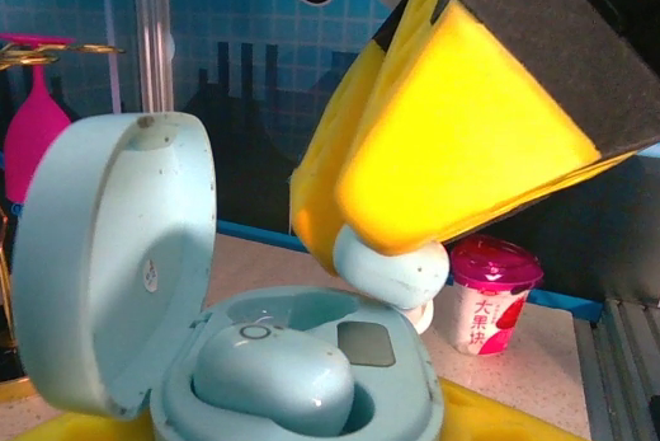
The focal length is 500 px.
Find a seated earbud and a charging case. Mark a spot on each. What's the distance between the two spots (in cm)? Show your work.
Seated earbud: at (282, 375), depth ≈ 5.7 cm
Charging case: at (116, 238), depth ≈ 7.1 cm
Gap in the image plane ≈ 2.9 cm
Depth gap = 7.1 - 5.7 = 1.4 cm
Straight-line distance = sqrt(gap in the image plane^2 + depth gap^2) = sqrt(2.9^2 + 1.4^2) = 3.2 cm
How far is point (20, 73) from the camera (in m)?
0.639
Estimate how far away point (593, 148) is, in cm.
7.5
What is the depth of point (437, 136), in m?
0.077
